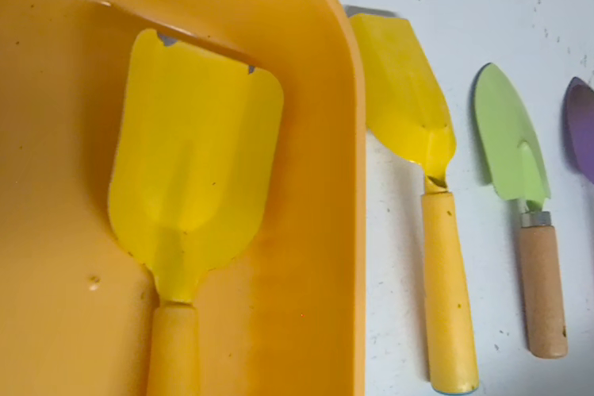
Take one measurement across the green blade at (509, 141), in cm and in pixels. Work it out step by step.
Real span ≈ 9.4 cm
Edge pixels: (489, 64), (525, 201)
Apparent span = √((525 − 489)² + (201 − 64)²) = 142 px
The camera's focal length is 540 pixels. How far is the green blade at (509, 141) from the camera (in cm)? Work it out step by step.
Depth = focal length × real span / apparent span = 540 × 9.4 / 142 = 35.7 cm
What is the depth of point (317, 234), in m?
0.215
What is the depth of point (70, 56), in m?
0.210
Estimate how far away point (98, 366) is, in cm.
20.1
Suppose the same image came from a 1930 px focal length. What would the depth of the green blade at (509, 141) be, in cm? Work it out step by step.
Depth = focal length × real span / apparent span = 1930 × 9.4 / 142 = 127.8 cm
